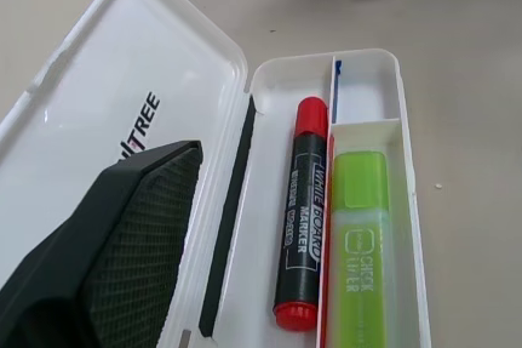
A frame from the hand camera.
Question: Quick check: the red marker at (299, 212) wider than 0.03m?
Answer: no

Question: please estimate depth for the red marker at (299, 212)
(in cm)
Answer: approx. 22cm

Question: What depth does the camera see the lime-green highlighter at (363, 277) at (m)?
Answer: approx. 0.19m

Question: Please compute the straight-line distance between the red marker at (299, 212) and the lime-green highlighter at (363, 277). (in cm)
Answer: approx. 4cm

